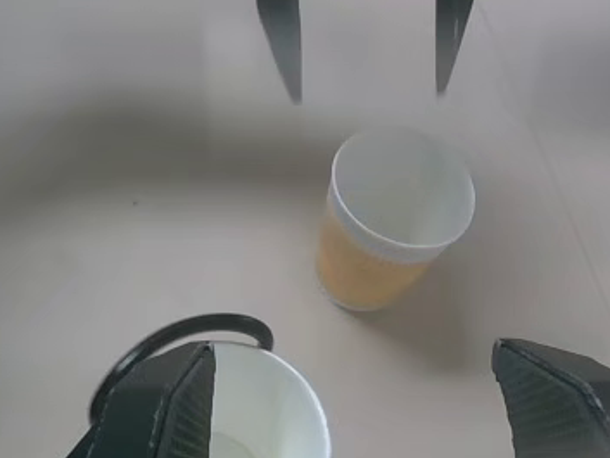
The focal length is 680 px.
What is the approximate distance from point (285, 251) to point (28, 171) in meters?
0.153

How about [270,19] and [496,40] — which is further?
[496,40]

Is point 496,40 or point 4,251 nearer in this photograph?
point 4,251

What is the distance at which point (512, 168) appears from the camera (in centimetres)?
46.3

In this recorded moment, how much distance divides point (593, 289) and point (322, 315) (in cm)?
17.7

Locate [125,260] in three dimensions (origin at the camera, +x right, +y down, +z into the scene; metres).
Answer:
(-0.098, 0.017, 0.370)

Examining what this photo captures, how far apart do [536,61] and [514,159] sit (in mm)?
103

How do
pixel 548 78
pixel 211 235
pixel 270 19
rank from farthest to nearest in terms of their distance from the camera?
pixel 548 78, pixel 211 235, pixel 270 19

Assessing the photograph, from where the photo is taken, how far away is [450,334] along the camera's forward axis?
1.264 feet

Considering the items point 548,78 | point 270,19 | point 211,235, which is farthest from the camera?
point 548,78

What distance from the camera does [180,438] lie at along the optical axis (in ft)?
0.245

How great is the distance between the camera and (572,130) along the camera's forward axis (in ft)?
1.630

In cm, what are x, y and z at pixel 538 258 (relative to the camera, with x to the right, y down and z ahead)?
(14.5, 1.9, 42.7)

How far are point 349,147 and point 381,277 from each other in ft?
0.215

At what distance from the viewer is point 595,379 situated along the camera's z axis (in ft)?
0.257

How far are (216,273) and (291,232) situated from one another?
0.169ft

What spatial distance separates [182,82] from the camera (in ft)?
1.447

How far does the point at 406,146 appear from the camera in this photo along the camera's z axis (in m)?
0.348

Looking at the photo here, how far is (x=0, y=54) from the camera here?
426 millimetres

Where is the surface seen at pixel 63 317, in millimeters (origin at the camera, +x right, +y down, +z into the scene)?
(-125, 46, 346)

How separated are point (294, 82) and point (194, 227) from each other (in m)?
0.113

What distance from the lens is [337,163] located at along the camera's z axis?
329 millimetres
